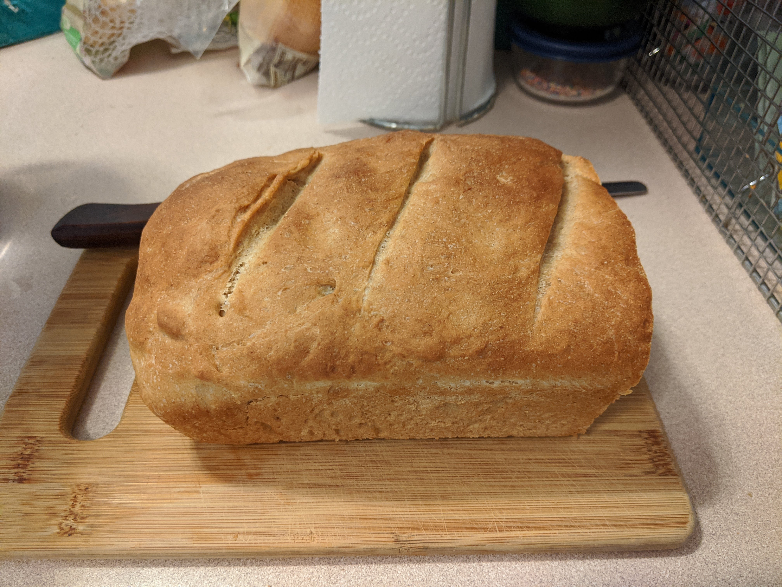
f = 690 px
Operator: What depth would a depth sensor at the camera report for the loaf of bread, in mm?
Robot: 329 millimeters
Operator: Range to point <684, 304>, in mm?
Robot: 436 millimeters
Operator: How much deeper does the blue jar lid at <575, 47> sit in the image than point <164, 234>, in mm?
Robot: 166 millimeters
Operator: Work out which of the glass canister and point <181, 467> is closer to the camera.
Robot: point <181, 467>
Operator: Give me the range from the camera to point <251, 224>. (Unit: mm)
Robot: 354 millimeters
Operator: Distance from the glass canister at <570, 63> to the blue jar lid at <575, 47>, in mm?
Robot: 48 millimeters
